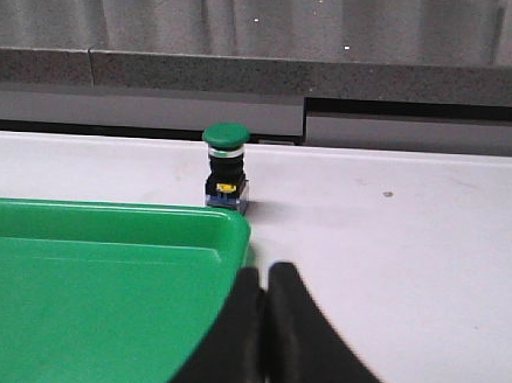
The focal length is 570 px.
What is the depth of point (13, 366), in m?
0.337
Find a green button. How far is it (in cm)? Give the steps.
Position in the image: (222, 136)
Edges: (203, 136), (249, 136)
Apparent size = 249 - 203 = 46 px
Physical size ~ 3.6 cm
Distance = focal length * physical size / apparent size = 570 * 3.6 / 46 = 44.6 cm
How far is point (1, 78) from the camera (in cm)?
62.5
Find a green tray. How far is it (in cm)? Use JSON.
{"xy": [46, 317], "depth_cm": 37.5}
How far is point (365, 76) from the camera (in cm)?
56.1
